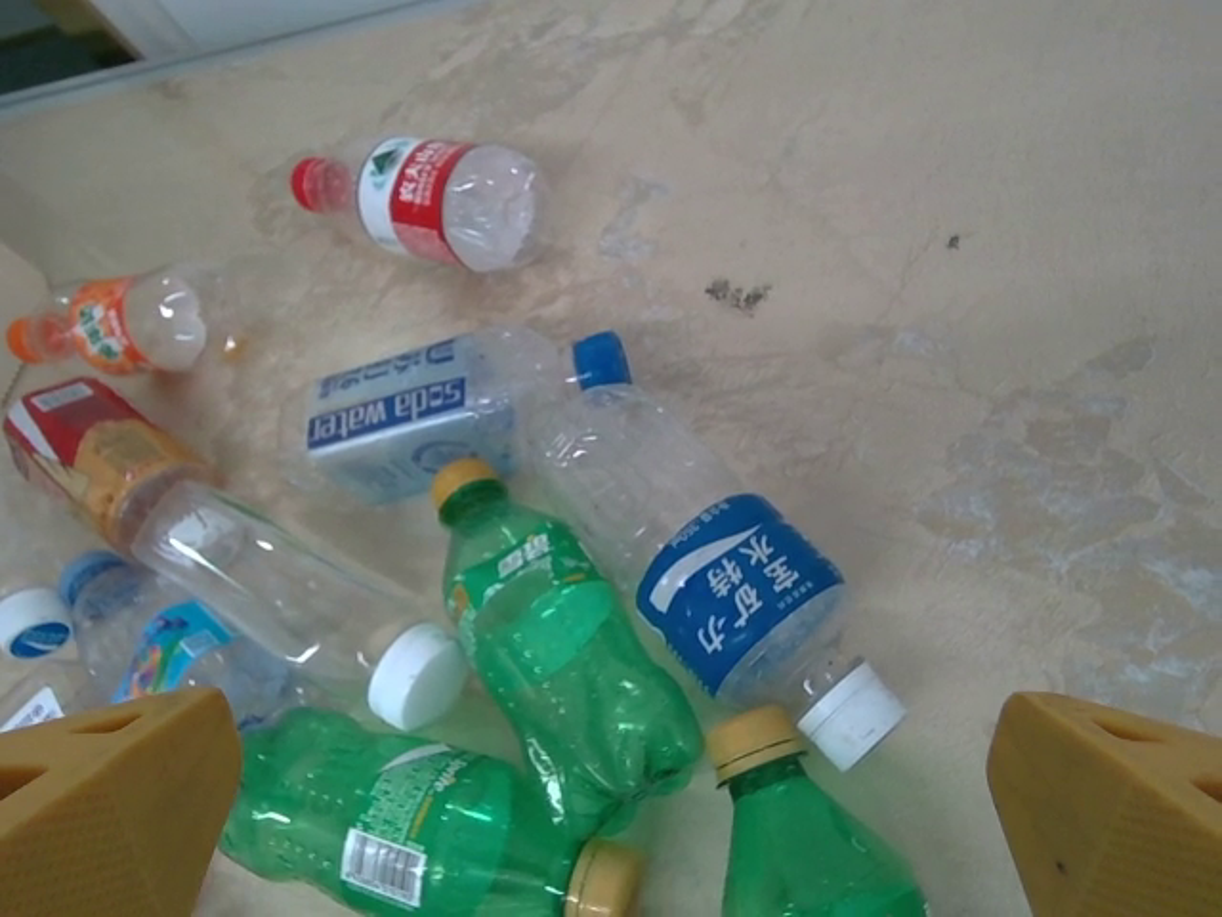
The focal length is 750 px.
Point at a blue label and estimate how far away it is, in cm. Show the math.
Pixel: (736, 572)
Edges: (667, 639), (793, 528)
Apparent size = sqrt((793 - 667)^2 + (639 - 528)^2) = 168 px
Physical size ≈ 5.7 cm
Distance from the camera = focal length * physical size / apparent size = 750 * 5.7 / 168 = 25.4 cm
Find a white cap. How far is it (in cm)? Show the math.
Pixel: (860, 711)
Edges: (820, 750), (885, 685)
Apparent size = sqrt((885 - 820)^2 + (750 - 685)^2) = 92 px
Physical size ≈ 2.9 cm
Distance from the camera = focal length * physical size / apparent size = 750 * 2.9 / 92 = 23.6 cm
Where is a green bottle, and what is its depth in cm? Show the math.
Pixel: (608, 730)
Edges: (480, 674), (618, 601)
Apparent size = sqrt((618 - 480)^2 + (674 - 601)^2) = 156 px
Physical size ≈ 5.6 cm
Distance from the camera = focal length * physical size / apparent size = 750 * 5.6 / 156 = 26.9 cm
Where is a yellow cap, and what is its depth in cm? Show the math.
Pixel: (760, 734)
Edges: (710, 757), (792, 725)
Apparent size = sqrt((792 - 710)^2 + (757 - 725)^2) = 88 px
Physical size ≈ 2.9 cm
Distance from the camera = focal length * physical size / apparent size = 750 * 2.9 / 88 = 24.7 cm
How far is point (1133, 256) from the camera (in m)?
0.313
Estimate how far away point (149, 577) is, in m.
0.360
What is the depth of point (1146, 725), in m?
0.080
